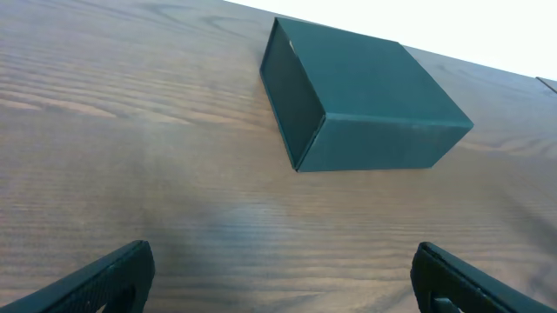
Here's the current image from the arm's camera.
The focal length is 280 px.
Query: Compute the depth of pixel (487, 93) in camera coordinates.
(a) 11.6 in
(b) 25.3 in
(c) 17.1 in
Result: b
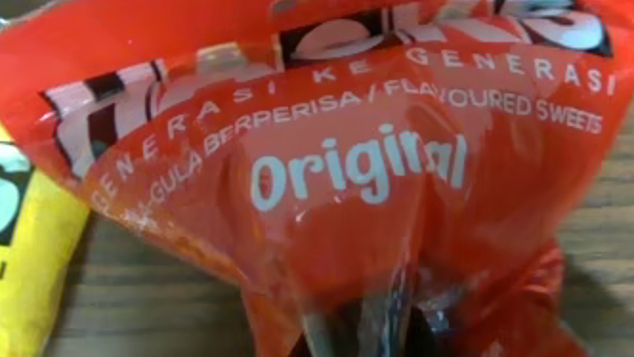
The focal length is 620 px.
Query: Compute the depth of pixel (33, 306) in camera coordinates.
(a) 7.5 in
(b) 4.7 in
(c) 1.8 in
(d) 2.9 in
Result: b
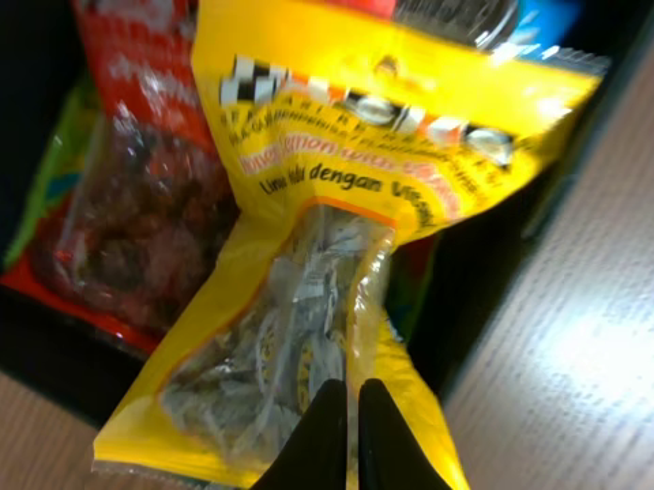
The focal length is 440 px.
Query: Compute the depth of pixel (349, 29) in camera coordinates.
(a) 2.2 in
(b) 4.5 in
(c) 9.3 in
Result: b
